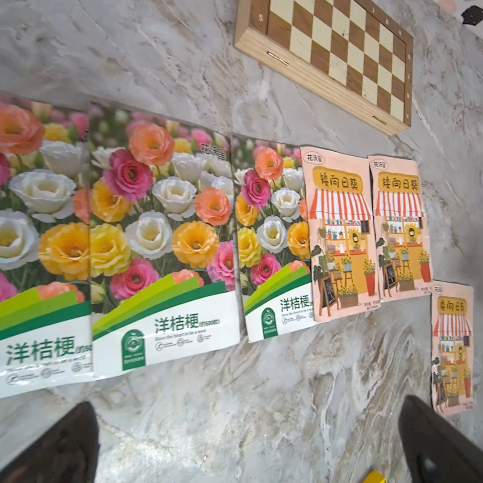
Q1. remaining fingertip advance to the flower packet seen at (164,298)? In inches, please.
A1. About 4.9 inches along the axis.

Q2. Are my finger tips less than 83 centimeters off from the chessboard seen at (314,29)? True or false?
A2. true

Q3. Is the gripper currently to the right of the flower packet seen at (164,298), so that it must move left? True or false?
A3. true

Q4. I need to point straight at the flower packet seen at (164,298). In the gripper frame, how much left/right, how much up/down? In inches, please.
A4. The gripper should go 2.6 inches to the left and 1.9 inches down.

